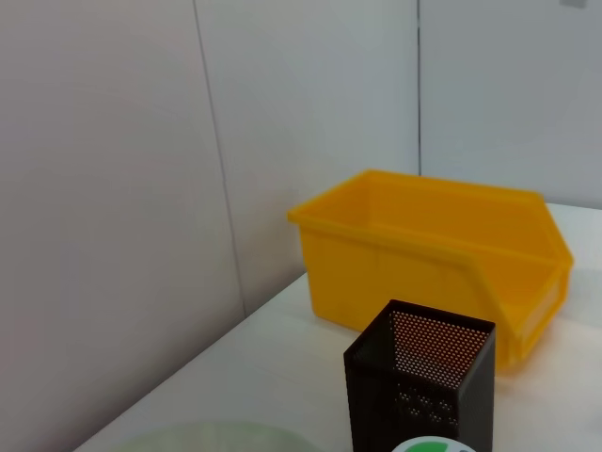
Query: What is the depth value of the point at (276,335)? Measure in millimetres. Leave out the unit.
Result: 561
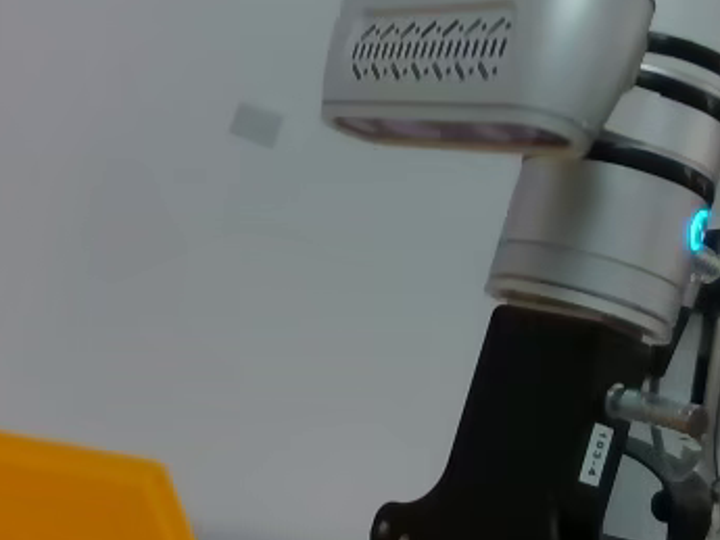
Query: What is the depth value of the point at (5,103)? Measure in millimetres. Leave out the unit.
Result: 795
